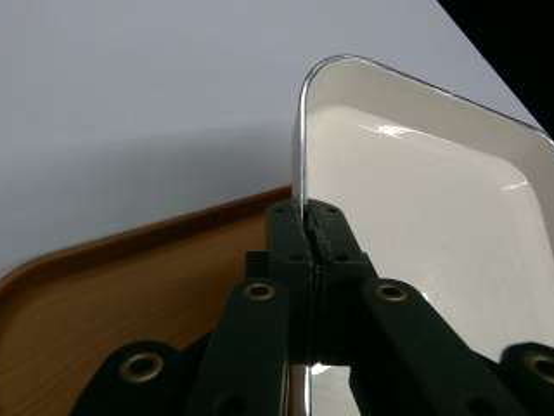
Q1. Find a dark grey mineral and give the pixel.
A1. I can't answer that: there isn't a dark grey mineral in the photo.

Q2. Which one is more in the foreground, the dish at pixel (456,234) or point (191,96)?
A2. The dish at pixel (456,234) is the nearer one.

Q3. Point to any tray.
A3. (101,304)

